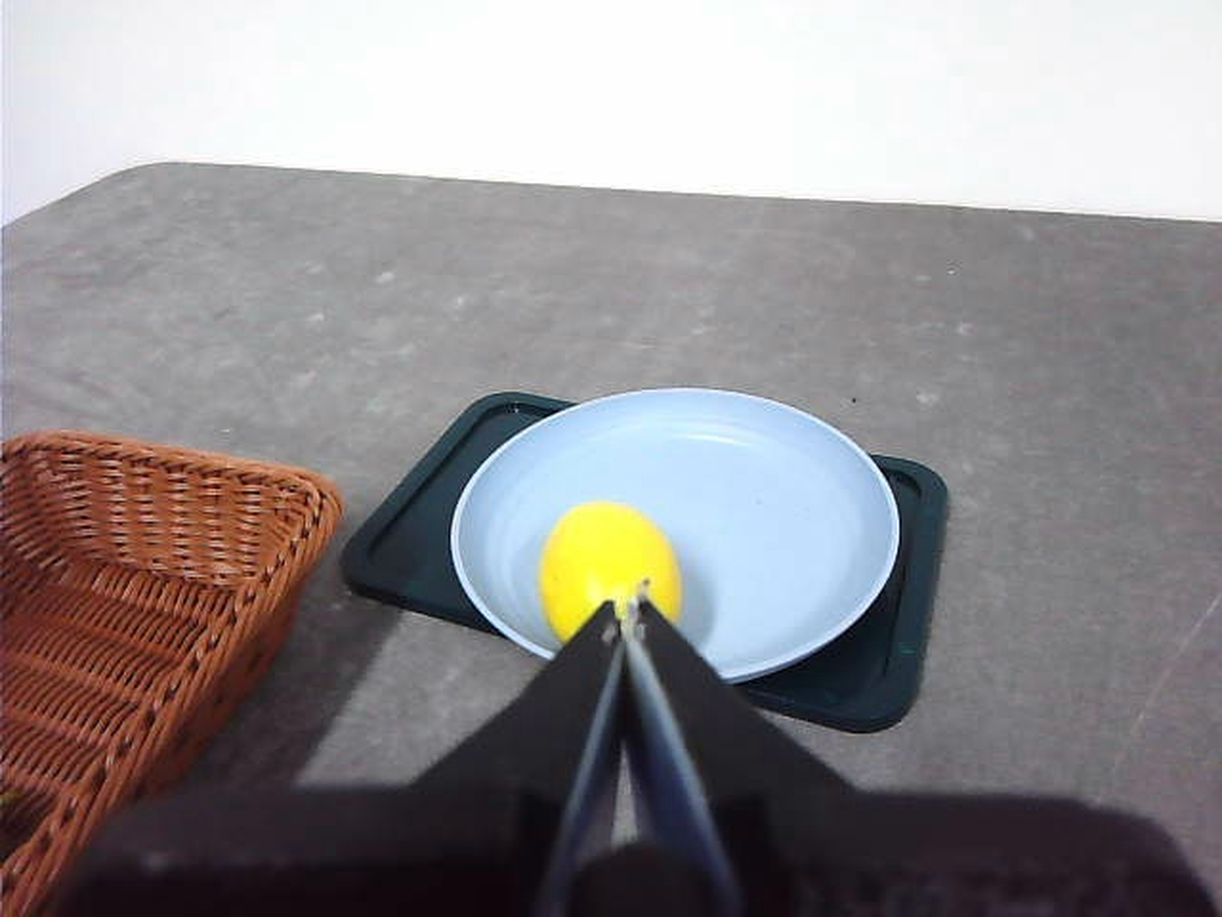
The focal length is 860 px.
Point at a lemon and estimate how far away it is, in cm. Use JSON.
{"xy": [608, 562], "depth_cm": 32.9}
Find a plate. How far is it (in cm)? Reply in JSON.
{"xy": [764, 497], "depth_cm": 42.2}
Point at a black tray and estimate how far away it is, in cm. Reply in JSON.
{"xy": [883, 671], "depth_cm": 34.6}
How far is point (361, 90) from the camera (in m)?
0.813
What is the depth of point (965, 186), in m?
0.690
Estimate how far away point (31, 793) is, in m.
0.321
